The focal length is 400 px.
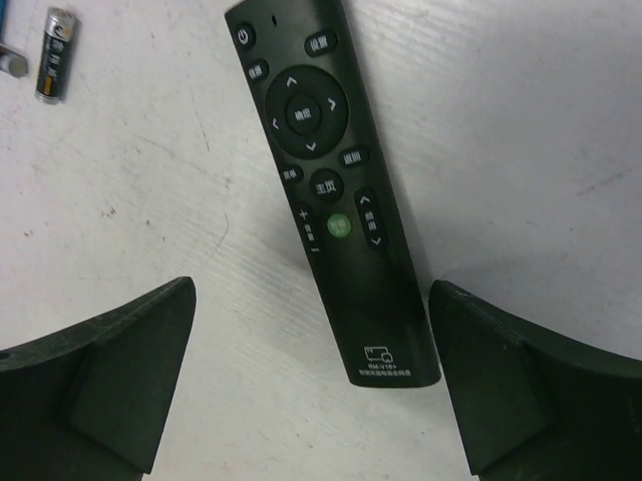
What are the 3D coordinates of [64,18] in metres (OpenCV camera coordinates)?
(-0.106, -0.092, 0.163)

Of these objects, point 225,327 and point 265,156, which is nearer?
point 265,156

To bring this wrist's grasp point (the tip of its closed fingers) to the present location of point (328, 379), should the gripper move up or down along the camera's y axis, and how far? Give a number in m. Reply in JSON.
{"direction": "down", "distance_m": 0.049}

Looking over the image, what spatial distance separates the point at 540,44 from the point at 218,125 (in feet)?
0.378

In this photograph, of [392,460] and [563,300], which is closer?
[563,300]

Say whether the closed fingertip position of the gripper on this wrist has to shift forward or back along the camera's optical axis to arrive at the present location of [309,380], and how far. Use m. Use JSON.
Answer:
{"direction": "forward", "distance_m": 0.046}

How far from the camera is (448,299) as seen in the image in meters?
0.129

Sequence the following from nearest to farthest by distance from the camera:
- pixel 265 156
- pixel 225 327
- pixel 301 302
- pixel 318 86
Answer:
pixel 318 86 < pixel 265 156 < pixel 301 302 < pixel 225 327

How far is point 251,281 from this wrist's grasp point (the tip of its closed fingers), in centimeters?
4.6

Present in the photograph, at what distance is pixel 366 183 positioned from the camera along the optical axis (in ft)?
0.429

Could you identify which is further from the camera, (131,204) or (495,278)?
(131,204)

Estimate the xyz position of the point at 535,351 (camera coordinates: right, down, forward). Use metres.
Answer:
(0.044, 0.023, 0.080)

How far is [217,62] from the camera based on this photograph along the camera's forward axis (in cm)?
15.0

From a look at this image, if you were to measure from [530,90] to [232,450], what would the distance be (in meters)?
0.248

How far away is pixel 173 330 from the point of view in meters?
0.126

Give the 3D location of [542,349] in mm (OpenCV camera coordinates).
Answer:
(46, 23, 81)

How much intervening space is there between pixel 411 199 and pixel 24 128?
8.10 inches

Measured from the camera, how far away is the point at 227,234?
0.592ft

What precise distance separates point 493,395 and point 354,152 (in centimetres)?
8.0

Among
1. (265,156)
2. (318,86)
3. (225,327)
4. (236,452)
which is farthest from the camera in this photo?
(236,452)

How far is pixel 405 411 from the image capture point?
179 mm

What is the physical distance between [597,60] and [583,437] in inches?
3.80

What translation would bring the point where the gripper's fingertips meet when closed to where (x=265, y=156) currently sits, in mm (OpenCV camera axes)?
(-18, -51, 8)

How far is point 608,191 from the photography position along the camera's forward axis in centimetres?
11.6

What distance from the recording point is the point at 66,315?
262 millimetres

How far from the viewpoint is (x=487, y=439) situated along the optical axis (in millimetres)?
100

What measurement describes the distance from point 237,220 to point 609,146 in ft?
0.447
